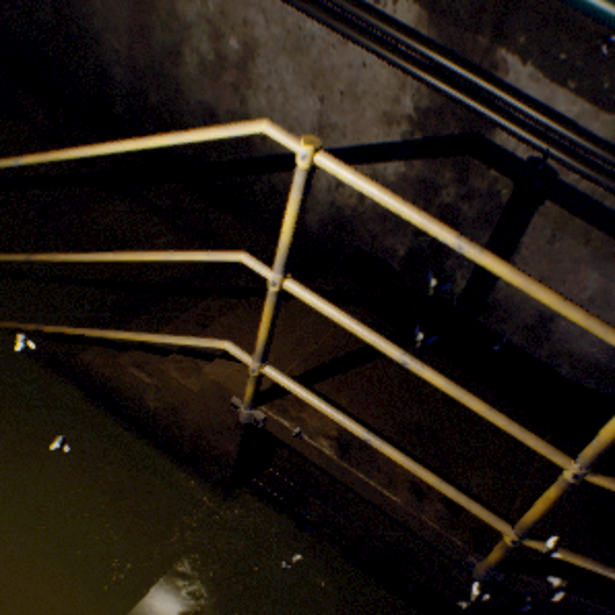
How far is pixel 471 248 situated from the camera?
1951mm

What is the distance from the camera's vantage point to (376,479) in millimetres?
2759

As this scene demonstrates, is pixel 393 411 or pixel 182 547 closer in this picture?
pixel 393 411

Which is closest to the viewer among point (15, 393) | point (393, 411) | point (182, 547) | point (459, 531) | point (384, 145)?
point (459, 531)

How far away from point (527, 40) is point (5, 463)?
3.24 meters

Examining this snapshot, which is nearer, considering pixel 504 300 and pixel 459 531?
pixel 459 531

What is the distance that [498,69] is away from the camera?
3095 millimetres

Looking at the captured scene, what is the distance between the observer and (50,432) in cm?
375

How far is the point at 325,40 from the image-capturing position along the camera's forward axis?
11.7ft

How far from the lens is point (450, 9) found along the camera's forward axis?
3.11 metres

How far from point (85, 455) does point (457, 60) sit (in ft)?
8.98

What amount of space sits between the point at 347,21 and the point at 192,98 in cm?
118

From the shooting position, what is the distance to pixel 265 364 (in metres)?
2.72

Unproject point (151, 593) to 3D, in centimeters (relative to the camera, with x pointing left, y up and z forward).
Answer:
(77, -143, 317)

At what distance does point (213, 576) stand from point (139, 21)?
123 inches

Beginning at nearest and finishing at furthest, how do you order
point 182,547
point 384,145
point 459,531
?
point 459,531
point 182,547
point 384,145

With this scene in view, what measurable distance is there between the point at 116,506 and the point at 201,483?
1.49 ft

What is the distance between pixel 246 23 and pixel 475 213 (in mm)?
1540

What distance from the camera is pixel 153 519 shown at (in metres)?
3.47

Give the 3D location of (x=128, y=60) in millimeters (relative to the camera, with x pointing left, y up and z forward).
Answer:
(1034, 1406, 4399)

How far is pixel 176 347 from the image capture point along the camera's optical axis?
354cm

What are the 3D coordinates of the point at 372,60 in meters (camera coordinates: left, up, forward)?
(-0.33, 1.15, 3.45)

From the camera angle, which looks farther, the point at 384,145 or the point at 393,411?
the point at 384,145
